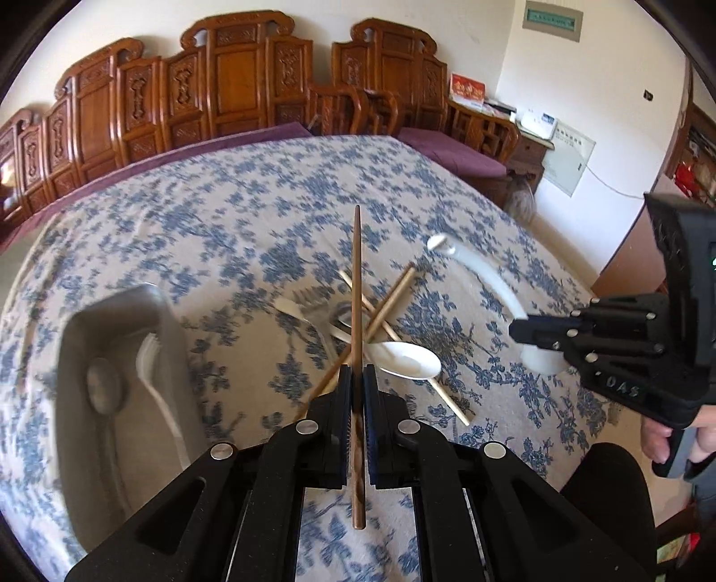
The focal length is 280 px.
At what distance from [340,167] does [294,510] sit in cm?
53.7

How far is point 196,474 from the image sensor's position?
0.055 m

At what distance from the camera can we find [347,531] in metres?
0.137

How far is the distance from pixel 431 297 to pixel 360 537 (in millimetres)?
235

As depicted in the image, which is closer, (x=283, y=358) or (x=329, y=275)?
(x=283, y=358)

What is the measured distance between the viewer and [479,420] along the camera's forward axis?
0.200 meters

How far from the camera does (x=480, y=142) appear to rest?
1146 millimetres

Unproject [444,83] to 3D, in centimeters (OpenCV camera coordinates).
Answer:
(51.1, -130.2, 117.6)

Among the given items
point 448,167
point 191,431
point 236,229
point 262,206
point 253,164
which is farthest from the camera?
point 448,167

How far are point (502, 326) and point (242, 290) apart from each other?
0.906 ft

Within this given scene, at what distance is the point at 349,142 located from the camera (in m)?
0.607

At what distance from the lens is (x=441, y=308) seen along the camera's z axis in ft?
0.908

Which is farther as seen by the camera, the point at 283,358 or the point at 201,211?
the point at 201,211

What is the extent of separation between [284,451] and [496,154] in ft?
4.934

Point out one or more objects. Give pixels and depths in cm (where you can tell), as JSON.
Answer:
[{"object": "white fork", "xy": [147, 365], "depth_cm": 17.1}, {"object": "dark brown chopstick", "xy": [357, 287]}, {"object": "metal spoon", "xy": [104, 390]}, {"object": "metal tray", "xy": [125, 403]}]

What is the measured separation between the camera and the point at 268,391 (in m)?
0.198

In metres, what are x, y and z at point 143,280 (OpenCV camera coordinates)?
(-0.252, -0.029, 0.252)

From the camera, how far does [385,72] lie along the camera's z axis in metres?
1.045
